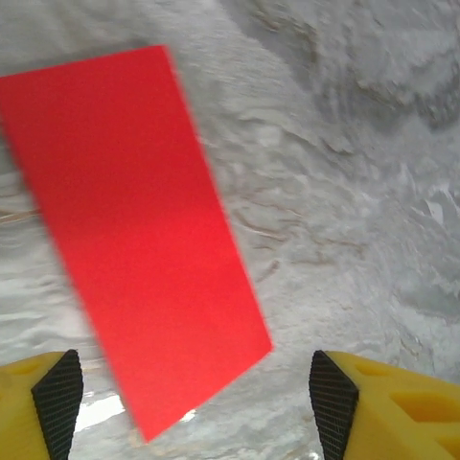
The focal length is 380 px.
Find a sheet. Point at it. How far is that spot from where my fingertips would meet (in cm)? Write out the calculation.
Where the fingertips would meet: pixel (195, 372), depth ≈ 9.3 cm
Sheet: pixel (129, 231), depth ≈ 19.5 cm
Forward = object depth − fingertip depth = 19.5 − 9.3 = 10.2 cm
Right of the fingertips ≈ -3.3 cm
Down from the fingertips ≈ -3.5 cm
Total distance = √(forward² + right² + down²) = √(10.2² + (-3.3)² + (-3.5)²) = 11.3 cm
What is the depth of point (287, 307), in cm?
26.3
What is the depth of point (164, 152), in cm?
20.7
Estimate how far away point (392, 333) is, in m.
0.33
